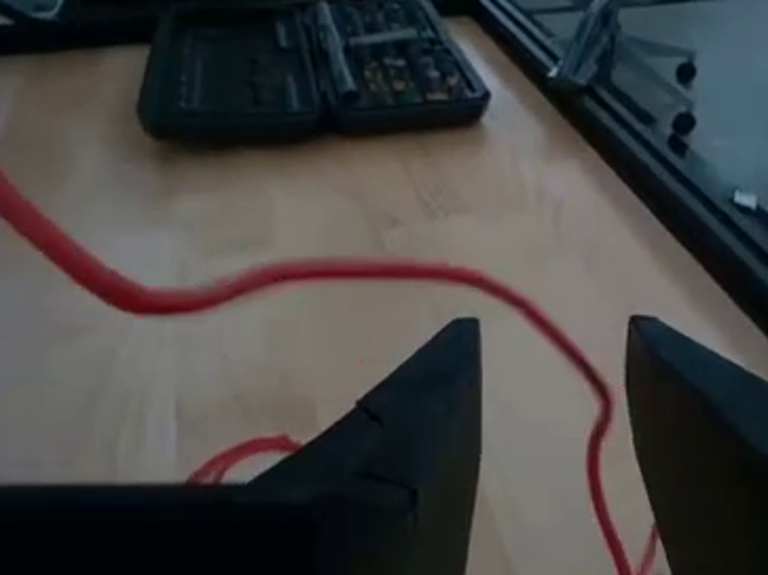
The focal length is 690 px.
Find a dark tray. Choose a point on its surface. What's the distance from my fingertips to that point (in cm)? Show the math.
Where the fingertips would meet: pixel (553, 346), depth ≈ 10.9 cm
Dark tray: pixel (231, 87), depth ≈ 39.5 cm
Forward = object depth − fingertip depth = 39.5 − 10.9 = 28.6 cm
Right of the fingertips ≈ -15.8 cm
Down from the fingertips ≈ -10.0 cm
Distance = √(forward² + right² + down²) = √(28.6² + (-15.8)² + (-10.0)²) = 34.2 cm
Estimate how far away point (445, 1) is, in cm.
51.7
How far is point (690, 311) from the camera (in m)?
0.28
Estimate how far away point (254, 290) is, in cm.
27.4
